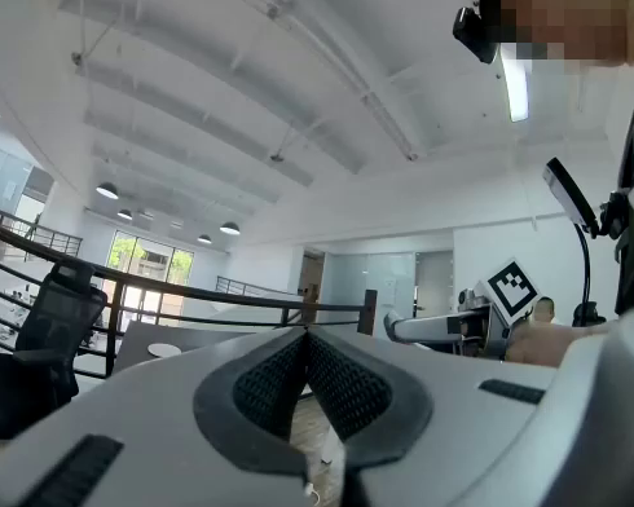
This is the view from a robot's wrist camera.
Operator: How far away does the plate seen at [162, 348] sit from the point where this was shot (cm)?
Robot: 74.2
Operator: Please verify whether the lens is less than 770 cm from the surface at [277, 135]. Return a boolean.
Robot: True
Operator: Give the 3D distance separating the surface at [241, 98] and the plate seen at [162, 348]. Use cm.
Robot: 333.9
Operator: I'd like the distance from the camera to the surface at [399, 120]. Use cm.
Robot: 210.8
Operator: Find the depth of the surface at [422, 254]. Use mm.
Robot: 4484
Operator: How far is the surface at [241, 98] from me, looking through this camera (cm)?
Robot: 236.8
